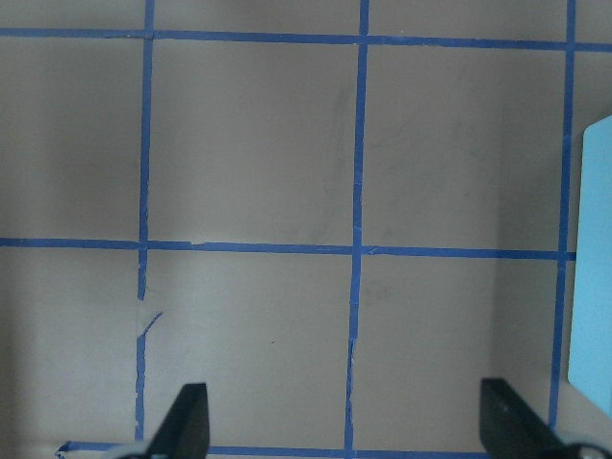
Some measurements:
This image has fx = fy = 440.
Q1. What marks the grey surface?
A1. Blue lines form a grid across it.

Q2. Find the distance between the spot at <228, 157> and the camera. In inches, please.
A2. 20.1 inches

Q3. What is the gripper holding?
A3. The gripper isn't holding anything.

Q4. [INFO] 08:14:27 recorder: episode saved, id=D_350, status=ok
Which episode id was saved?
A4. D_350

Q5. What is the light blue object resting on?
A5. The grey surface

Q6. How far from the camera would you say the spot at <154, 212> is? In inches, please.
A6. 20.2 inches

